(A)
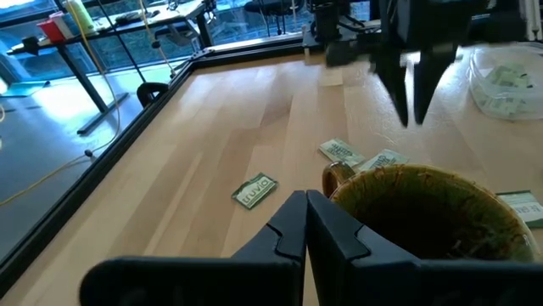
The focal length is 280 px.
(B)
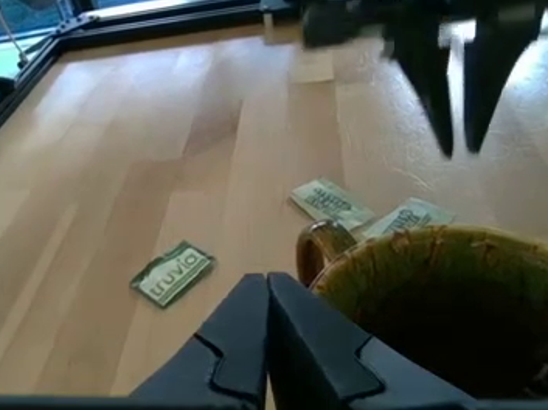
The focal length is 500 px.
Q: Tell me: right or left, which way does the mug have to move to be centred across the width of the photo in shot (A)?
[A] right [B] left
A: B
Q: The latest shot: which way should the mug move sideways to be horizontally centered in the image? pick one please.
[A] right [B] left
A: B
